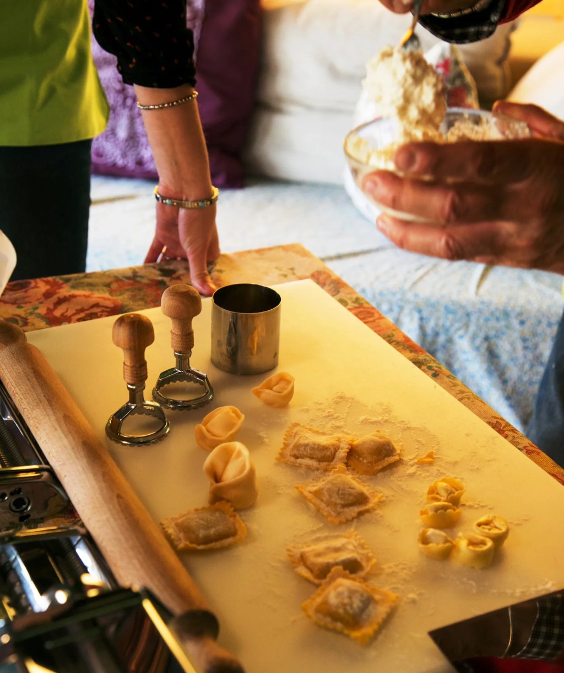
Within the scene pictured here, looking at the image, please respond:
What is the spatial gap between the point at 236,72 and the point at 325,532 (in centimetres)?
191

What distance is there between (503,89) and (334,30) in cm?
58

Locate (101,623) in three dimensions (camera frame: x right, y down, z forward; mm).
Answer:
(-120, 192, 463)

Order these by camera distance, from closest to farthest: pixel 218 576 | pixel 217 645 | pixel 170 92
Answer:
pixel 217 645 < pixel 218 576 < pixel 170 92

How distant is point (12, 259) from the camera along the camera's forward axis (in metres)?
1.00

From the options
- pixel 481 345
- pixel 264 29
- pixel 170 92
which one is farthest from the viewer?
pixel 264 29

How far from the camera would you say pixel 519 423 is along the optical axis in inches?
65.0

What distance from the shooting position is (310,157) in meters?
2.35

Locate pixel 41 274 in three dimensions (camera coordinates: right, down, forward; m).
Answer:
(-0.49, -0.13, 1.40)

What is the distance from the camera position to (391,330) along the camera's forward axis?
3.66 feet

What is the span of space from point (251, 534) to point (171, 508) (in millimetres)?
91

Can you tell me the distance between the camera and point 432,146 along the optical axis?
1.85 feet

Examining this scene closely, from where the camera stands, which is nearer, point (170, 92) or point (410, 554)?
point (410, 554)

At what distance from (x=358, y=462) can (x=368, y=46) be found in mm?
1796

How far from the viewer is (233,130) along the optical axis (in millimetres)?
2340

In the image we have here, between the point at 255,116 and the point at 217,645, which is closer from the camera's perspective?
the point at 217,645

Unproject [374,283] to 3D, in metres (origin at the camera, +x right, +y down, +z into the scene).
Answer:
(0.25, -0.14, 1.86)

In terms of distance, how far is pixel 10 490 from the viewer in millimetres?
675

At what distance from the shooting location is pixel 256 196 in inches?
91.8

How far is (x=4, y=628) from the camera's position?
0.45m

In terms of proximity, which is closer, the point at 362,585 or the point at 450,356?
the point at 362,585

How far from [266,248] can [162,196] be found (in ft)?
0.86

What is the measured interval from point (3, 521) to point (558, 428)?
101 centimetres
